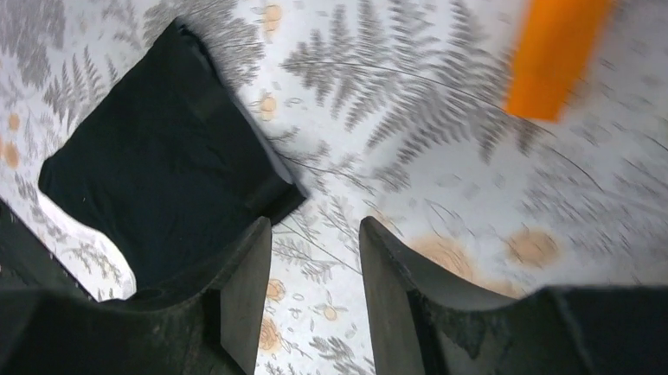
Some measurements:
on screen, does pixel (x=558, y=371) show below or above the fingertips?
Below.

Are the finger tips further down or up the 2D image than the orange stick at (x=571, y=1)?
Down.

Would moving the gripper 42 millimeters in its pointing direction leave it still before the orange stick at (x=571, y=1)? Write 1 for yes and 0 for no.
1

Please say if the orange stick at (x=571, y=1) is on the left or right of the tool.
Right.

